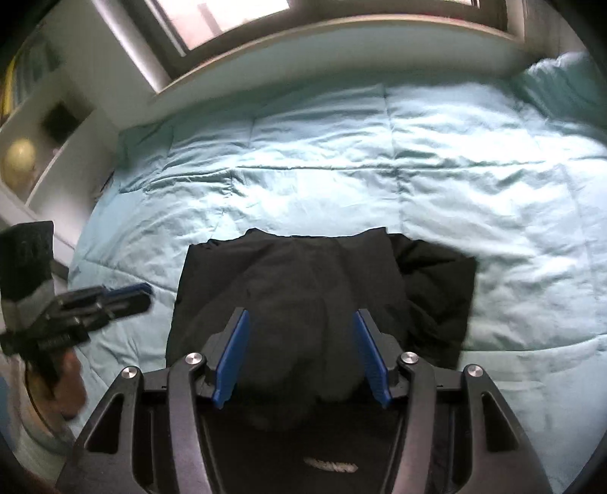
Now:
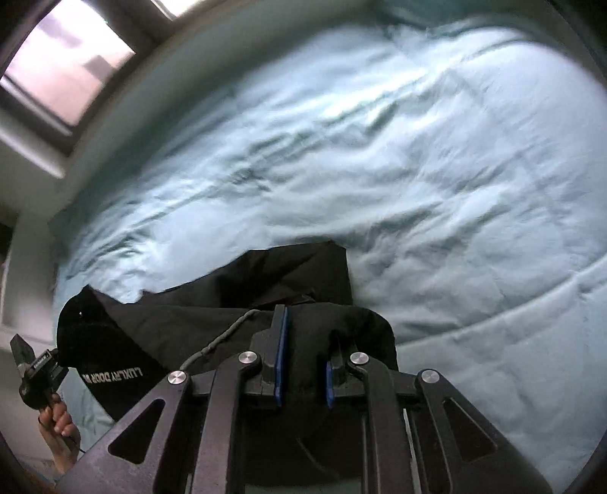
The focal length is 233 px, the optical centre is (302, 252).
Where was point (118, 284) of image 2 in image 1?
[200, 215]
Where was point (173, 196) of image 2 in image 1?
[300, 157]
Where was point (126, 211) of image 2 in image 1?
[230, 150]
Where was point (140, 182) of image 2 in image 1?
[257, 130]
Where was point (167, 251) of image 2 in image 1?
[284, 205]
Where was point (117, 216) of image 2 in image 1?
[216, 151]
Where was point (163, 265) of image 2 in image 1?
[277, 216]
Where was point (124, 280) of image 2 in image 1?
[209, 214]
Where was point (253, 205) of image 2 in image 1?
[392, 200]
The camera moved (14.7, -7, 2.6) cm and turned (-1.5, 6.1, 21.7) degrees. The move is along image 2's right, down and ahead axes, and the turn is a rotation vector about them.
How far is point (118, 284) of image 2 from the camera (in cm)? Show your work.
In image 1: (200, 215)
Lens distortion: too large to triangulate
Estimated depth ≈ 43.1 cm
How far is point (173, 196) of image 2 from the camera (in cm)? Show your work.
In image 1: (300, 157)
Lens distortion: too large to triangulate
Estimated depth ≈ 43.2 cm
